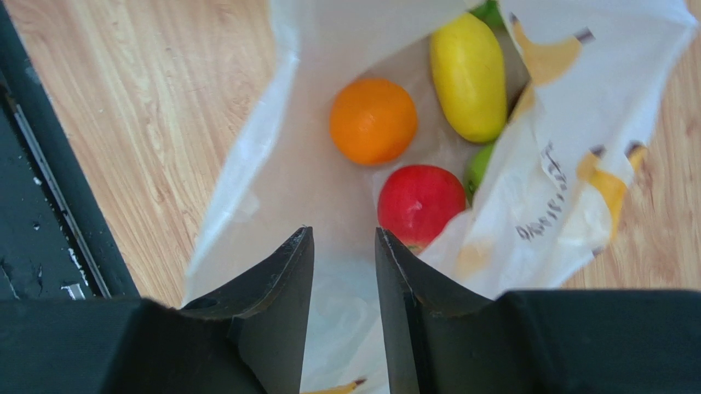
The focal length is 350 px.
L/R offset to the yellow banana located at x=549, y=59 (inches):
4.8 right
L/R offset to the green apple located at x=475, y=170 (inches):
4.8 right
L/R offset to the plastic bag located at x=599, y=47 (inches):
5.3 right
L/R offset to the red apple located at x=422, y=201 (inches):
2.5 right
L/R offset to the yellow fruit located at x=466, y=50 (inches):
4.1 right
